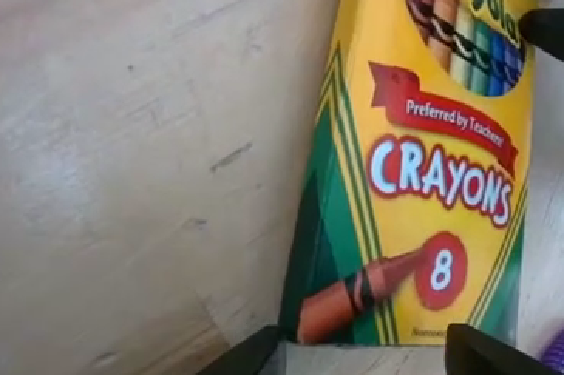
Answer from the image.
Work out whether, in its camera frame, the gripper shifts up or down to point straight at the Crayola crayon box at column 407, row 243.
Answer:
up
How far do I shift left or right to line up with the Crayola crayon box? Measure in cm. Digits only. Use signs: + is right.
Answer:
+0.8
In this picture, how far from the camera is the Crayola crayon box? Measure in cm. Digits only.
Answer:
10.9
